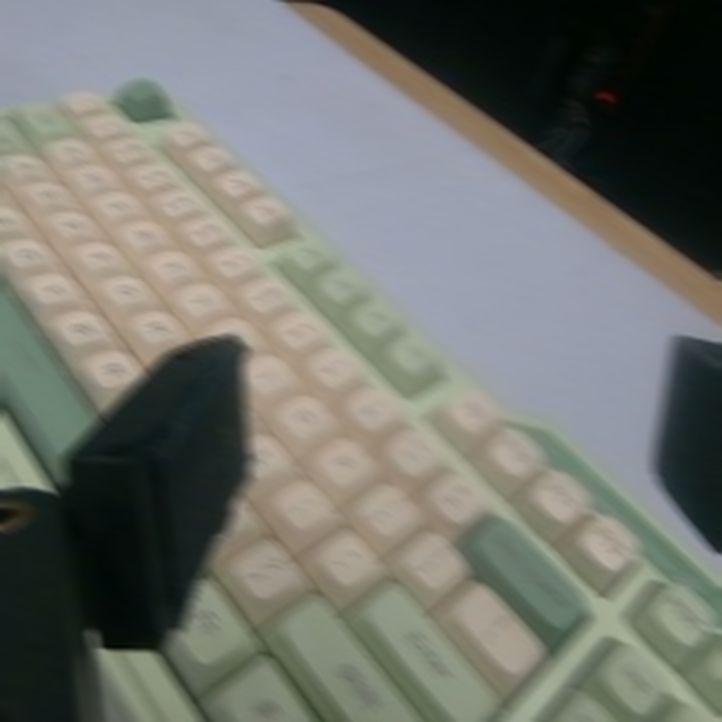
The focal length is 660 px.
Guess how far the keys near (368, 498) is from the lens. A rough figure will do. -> Approx. 18 centimeters
